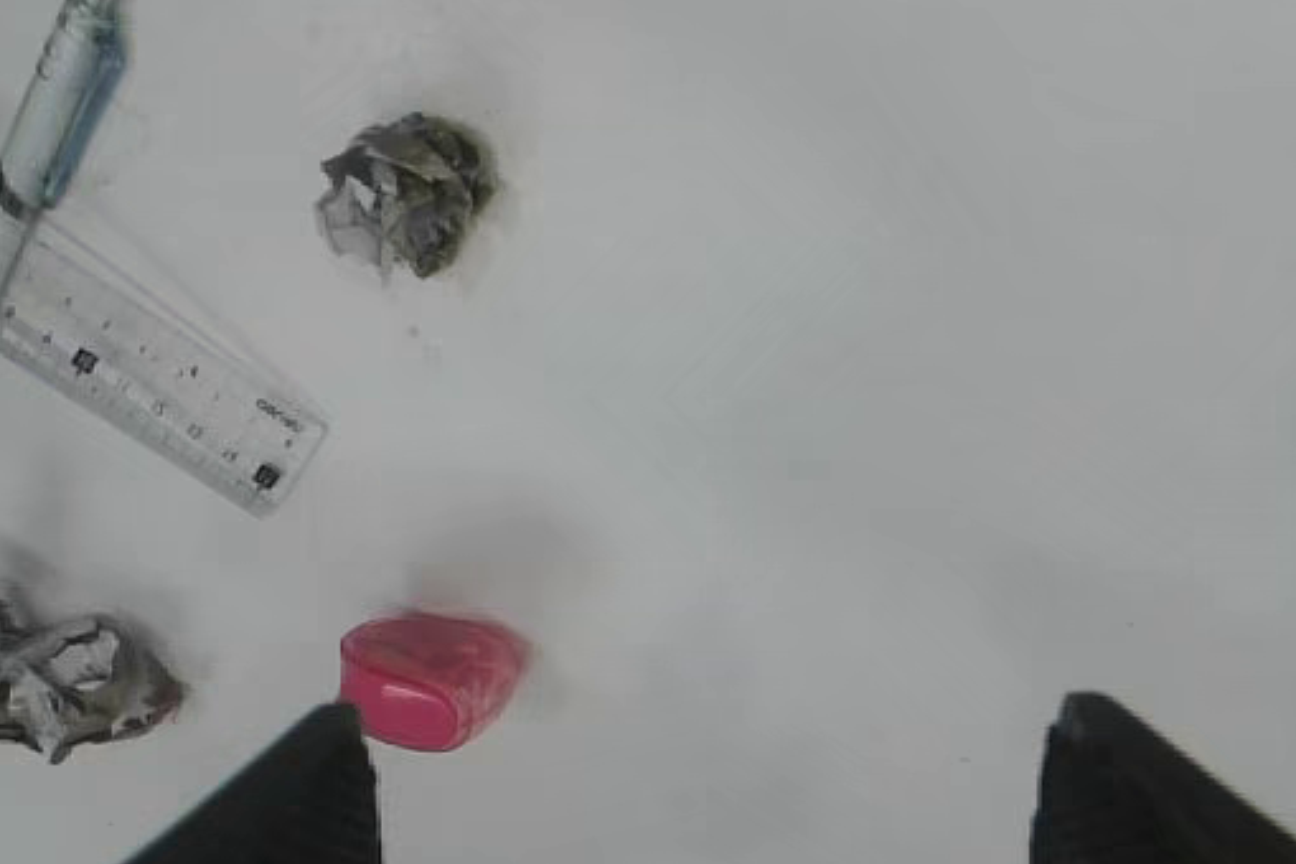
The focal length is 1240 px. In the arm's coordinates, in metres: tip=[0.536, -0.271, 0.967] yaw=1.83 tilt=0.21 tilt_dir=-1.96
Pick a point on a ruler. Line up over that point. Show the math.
Ruler: pixel (207, 407)
Where the gripper would land: (811, 360)
Gap right in the picture ~ -0.147 m
Gap up in the picture ~ -0.017 m
Picture right, in the arm's axes = (cos(yaw), sin(yaw)) = (cos(1.83), sin(1.83)) = (-0.256, 0.967)
Picture up, in the arm's axes = (-sin(yaw), cos(yaw)) = (-0.967, -0.256)
Move = gap right * picture right + gap up * picture up = -0.147 * (-0.256, 0.967) + (-0.017) * (-0.967, -0.256) = (0.054, -0.138) m
Target = tip + move = (0.536, -0.271) + (0.054, -0.138) = (0.590, -0.409) m
Length of the move = sqrt(0.054**2 + (-0.138)**2) = 0.148 m
Lined up before the move (within 0.02 m)? 0.148 >= 0.02, so no
